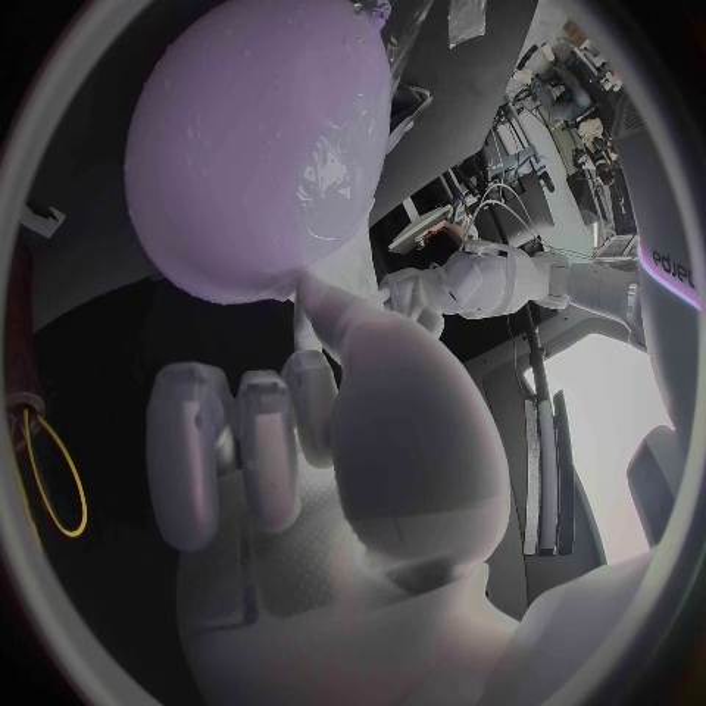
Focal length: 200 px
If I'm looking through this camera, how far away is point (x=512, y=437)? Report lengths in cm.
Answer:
169.4
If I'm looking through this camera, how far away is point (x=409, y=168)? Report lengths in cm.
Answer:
40.7
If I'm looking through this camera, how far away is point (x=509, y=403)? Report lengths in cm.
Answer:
203.8
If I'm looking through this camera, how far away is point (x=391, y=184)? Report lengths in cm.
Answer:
44.1
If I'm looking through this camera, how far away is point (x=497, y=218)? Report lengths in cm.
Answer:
56.6
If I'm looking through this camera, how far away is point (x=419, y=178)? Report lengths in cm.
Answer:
47.6
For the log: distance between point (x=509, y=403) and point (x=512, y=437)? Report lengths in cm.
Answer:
48.6
